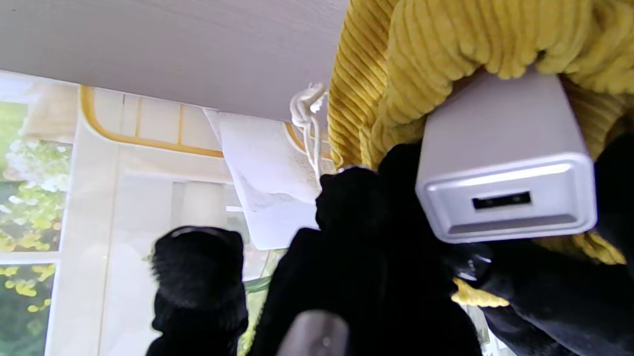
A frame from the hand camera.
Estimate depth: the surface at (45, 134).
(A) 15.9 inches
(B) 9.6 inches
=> A
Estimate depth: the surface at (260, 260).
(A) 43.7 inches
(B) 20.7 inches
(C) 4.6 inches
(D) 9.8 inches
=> B
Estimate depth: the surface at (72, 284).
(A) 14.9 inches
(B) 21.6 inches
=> A
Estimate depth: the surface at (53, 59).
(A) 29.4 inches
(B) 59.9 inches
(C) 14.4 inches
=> C
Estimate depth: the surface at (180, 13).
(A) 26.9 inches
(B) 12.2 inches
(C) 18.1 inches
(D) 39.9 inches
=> B
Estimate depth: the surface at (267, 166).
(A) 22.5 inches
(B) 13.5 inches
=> A
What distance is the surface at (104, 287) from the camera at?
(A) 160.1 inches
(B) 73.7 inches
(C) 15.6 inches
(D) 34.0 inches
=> C
